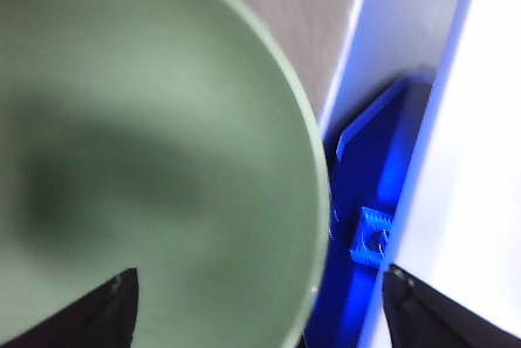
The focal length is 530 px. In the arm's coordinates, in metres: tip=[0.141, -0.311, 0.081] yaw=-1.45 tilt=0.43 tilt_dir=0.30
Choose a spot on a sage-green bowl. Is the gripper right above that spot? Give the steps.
Sage-green bowl: at (93, 116)
Where the gripper would land: (271, 267)
Error right in the picture ≈ -0.071 m
Error up in the picture ≈ 0.055 m
Picture right, in the arm's axes = (cos(yaw), sin(yaw)) = (cos(-1.45), sin(-1.45)) = (0.121, -0.993)
Picture up, in the arm's axes = (-sin(yaw), cos(yaw)) = (0.993, 0.121)
Move = error right * picture right + error up * picture up = -0.071 * (0.121, -0.993) + 0.055 * (0.993, 0.121) = (0.046, 0.077) m
Target = tip + move = (0.141, -0.311) + (0.046, 0.077) = (0.187, -0.234) m
Length of the move = sqrt(0.046^2 + 0.077^2) = 0.090 m
Lined up (within 0.02 m)? 0.090 >= 0.02, so no
